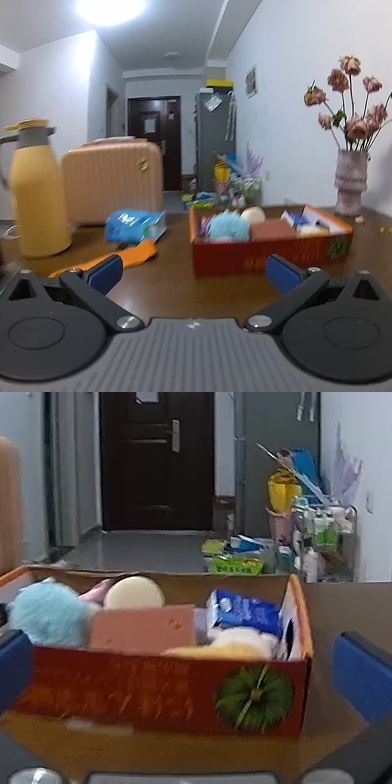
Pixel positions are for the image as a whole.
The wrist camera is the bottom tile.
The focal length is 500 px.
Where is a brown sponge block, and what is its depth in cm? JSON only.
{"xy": [142, 629], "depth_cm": 46.0}
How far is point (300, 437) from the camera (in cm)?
313.4
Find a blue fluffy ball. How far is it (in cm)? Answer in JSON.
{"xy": [49, 615], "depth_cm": 46.5}
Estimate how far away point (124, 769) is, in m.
0.317
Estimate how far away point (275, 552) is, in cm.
291.7
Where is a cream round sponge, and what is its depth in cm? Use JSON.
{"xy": [133, 591], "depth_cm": 52.6}
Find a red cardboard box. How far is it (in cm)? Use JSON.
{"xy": [150, 685], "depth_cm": 35.6}
